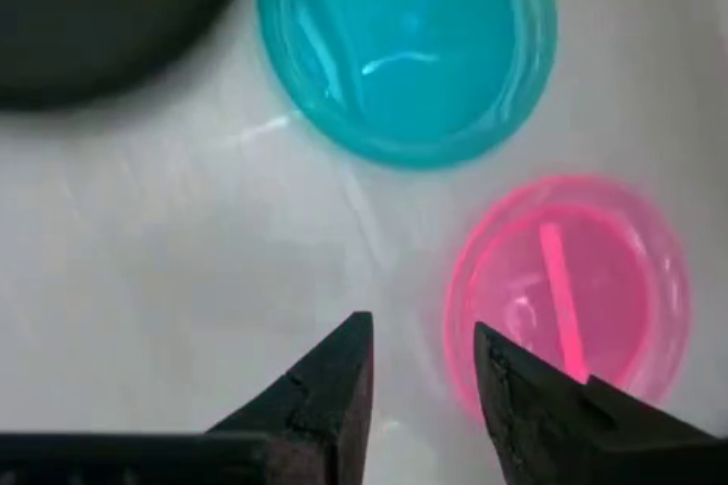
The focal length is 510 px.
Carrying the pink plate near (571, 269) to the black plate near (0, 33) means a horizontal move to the left in the frame.
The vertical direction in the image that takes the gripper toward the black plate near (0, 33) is up.
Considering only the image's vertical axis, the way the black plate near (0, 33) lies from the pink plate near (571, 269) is up.
